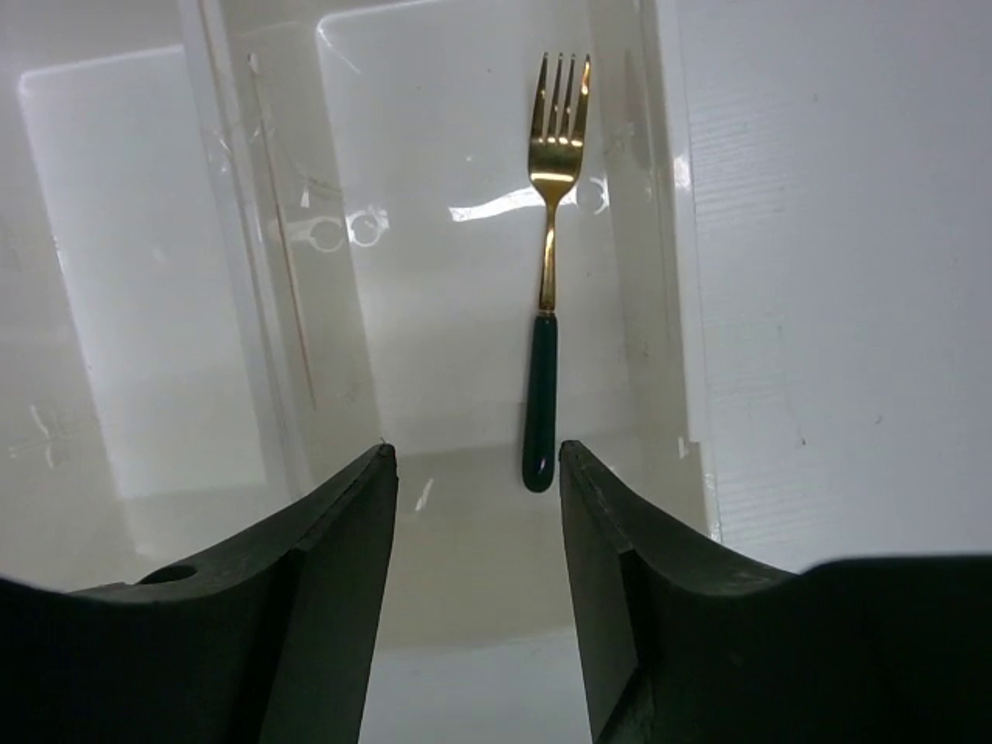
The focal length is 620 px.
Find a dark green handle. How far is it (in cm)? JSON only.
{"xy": [543, 388], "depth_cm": 28.4}
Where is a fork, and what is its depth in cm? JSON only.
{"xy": [555, 146], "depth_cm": 26.9}
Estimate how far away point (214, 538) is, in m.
0.307
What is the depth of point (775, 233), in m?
0.281
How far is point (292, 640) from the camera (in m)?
0.076
